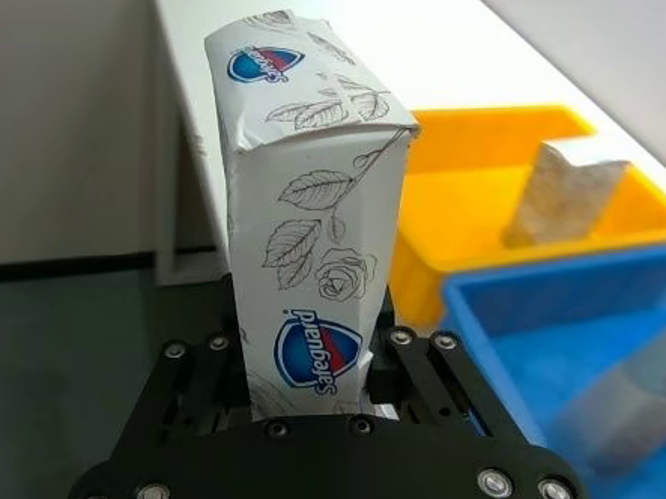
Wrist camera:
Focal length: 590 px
The distance from the camera to the spot at (480, 412) comes out to 141 millimeters.
The depth of the spot at (75, 245) is 1166 millimeters.
Looking through the camera, the spot at (277, 104) is about 111 millimeters away.
From where the picture was taken, the spot at (118, 256) is about 1213 millimeters away.
Between the spot at (523, 179) and the spot at (617, 441), the more distant from the lens is the spot at (523, 179).
The depth of the spot at (348, 232) is 113 millimeters.
The actual distance between the spot at (118, 256) and the spot at (277, 104) is close to 1188 millimeters.
The straight-line distance between the spot at (348, 232) and the spot at (480, 412) is 58 millimeters.
